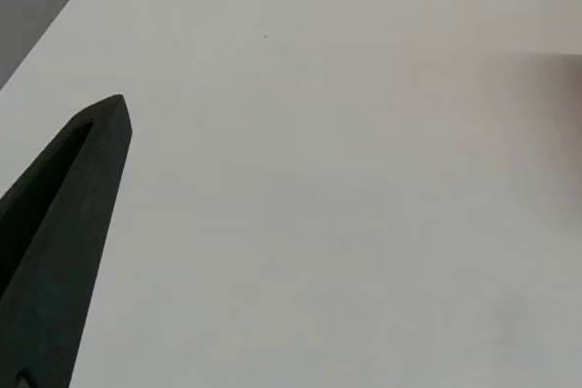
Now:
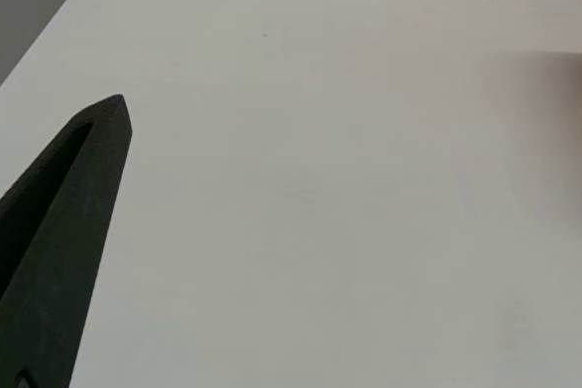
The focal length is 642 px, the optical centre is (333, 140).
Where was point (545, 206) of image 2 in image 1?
[544, 207]
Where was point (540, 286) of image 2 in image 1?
[539, 286]
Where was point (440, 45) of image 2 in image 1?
[439, 46]
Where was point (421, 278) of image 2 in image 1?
[420, 278]
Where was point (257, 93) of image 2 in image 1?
[257, 95]
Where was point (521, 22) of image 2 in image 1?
[520, 23]
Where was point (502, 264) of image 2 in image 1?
[500, 264]
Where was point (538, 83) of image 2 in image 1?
[537, 85]
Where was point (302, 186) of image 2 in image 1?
[302, 186]
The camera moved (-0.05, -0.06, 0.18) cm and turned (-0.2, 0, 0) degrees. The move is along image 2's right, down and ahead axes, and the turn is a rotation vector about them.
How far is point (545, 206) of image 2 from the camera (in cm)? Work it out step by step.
In image 1: (544, 207)
Lens distortion: small
Without the rotation = (544, 207) rotated by (0.2, 0, 0) degrees = (544, 205)
Shift in x = 544 - 545 = -1 px, too small to triangulate
Estimated depth ≈ 39.2 cm
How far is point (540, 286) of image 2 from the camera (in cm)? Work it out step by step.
In image 1: (539, 286)
Lens distortion: small
Without the rotation = (539, 286) rotated by (0.2, 0, 0) degrees = (539, 284)
Shift in y = 284 - 286 = -2 px, too small to triangulate
Estimated depth ≈ 34.5 cm
